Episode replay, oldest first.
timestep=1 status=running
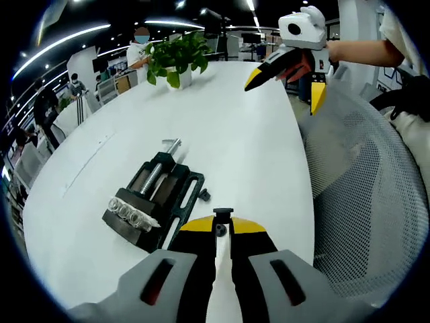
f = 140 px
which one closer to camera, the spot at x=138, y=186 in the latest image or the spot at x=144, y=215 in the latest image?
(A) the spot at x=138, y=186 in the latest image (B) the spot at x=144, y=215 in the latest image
B
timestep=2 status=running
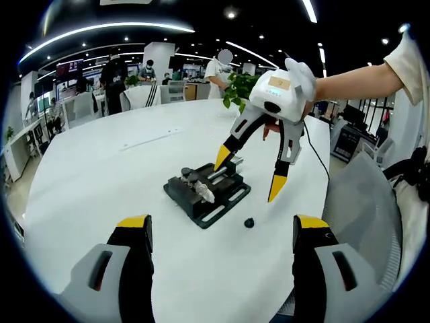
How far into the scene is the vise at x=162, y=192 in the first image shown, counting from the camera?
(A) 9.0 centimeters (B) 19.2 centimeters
B
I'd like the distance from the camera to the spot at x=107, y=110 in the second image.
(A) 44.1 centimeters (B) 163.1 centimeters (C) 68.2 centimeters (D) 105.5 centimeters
B
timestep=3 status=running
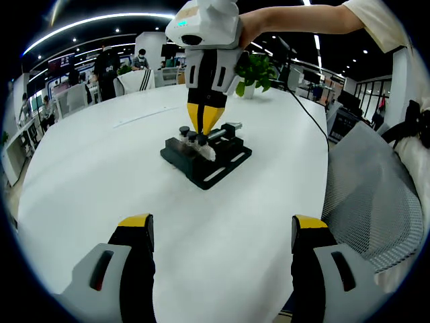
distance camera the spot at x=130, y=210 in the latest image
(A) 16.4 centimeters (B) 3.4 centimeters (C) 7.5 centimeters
A
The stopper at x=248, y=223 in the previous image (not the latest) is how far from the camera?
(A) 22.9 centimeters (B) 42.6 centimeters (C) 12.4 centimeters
A
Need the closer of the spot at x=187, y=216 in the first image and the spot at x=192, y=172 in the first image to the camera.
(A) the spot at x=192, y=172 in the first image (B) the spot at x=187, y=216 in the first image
B
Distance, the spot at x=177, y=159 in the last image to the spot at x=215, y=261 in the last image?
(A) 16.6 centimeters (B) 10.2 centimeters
A
